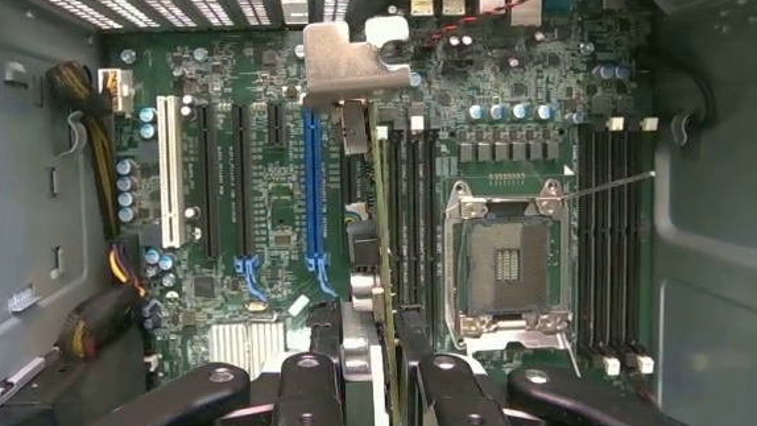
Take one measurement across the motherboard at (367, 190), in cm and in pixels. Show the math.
Real span ≈ 30.5 cm
Edges: (119, 205), (635, 175)
Span in the image = sqrt((635 - 119)^2 + (205 - 175)^2) = 517 px
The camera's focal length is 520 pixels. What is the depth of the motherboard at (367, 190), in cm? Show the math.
Depth = focal length * real span / span in the image = 520 * 30.5 / 517 = 30.7 cm
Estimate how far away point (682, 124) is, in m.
0.289
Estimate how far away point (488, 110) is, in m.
0.307
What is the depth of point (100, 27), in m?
0.280
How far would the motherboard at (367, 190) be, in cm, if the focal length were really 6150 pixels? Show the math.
Depth = focal length * real span / span in the image = 6150 * 30.5 / 517 = 362.8 cm
